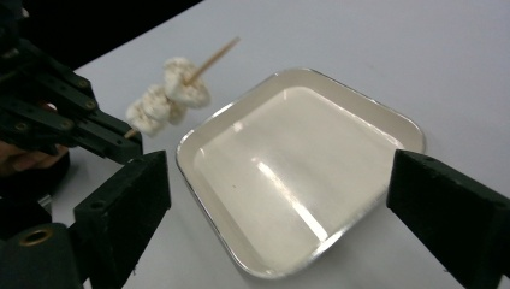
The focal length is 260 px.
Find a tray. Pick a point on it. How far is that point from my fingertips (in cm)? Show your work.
Where the fingertips would meet: pixel (274, 164), depth ≈ 11.2 cm
Tray: pixel (285, 159), depth ≈ 20.7 cm
Forward = object depth - fingertip depth = 20.7 - 11.2 = 9.5 cm
Right of the fingertips ≈ 1.6 cm
Down from the fingertips ≈ 0.3 cm
Straight-line distance = √(forward² + right² + down²) = √(9.5² + 1.6² + 0.3²) = 9.6 cm
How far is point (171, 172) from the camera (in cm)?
23.4
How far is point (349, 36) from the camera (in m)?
0.295
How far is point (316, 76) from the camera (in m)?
0.240
